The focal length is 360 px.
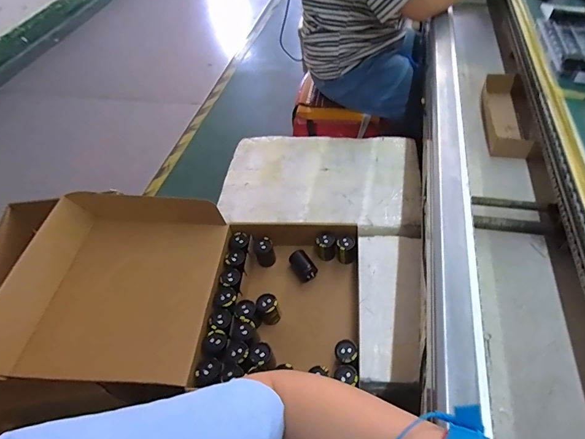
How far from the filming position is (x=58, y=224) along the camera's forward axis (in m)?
0.67

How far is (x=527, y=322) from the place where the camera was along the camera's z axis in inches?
17.82

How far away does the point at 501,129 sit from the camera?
0.70m

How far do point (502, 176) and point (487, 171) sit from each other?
0.091ft

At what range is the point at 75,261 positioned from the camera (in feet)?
2.22

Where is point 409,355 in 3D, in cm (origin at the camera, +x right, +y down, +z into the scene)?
(19.3, 22.2, 57.0)

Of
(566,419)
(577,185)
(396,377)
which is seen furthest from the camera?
(396,377)

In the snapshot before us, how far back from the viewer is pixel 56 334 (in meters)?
0.62

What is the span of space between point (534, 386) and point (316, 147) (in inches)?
27.19

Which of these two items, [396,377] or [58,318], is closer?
[396,377]

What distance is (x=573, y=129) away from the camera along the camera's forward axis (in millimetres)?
507

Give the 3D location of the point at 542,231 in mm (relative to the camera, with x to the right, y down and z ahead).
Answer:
(382, 18, 505)

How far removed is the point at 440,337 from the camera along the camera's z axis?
0.36m

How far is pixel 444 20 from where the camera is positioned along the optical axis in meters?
0.81

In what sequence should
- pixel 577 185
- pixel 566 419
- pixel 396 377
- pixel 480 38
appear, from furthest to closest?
pixel 480 38
pixel 396 377
pixel 577 185
pixel 566 419

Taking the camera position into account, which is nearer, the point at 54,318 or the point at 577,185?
the point at 577,185

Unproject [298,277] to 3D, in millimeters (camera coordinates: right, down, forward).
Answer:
(14, 112, 699)

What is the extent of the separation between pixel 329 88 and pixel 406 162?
37.0 centimetres

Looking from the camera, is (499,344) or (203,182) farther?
(203,182)

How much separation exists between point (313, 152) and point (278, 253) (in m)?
0.31

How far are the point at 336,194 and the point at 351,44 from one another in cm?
46.3

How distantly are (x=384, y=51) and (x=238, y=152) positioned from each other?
493 millimetres

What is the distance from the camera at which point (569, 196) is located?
46.6 centimetres
